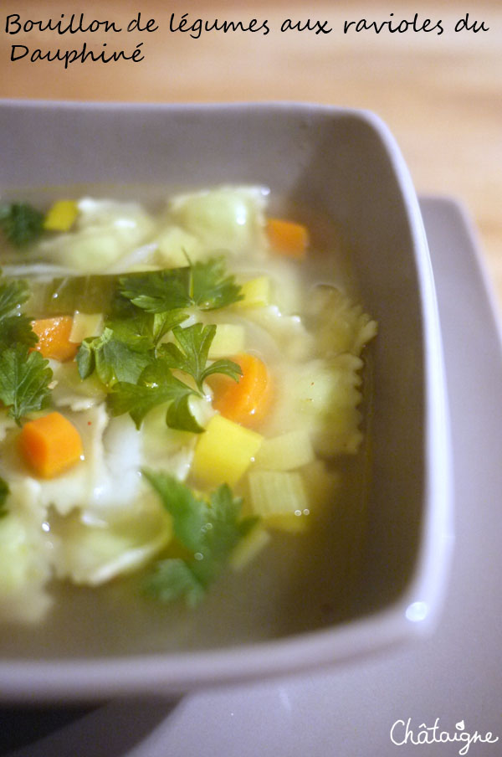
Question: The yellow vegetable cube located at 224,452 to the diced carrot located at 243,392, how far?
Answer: Approx. 1.9 cm

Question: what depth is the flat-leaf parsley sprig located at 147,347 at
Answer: Approx. 22.8 cm

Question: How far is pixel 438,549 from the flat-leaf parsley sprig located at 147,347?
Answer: Approx. 9.1 cm

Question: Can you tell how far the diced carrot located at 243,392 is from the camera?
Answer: Approx. 22.9 cm

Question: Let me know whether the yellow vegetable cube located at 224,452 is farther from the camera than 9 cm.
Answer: Yes

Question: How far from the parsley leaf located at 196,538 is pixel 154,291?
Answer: Approx. 7.2 cm

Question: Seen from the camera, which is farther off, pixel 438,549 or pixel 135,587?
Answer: Pixel 135,587

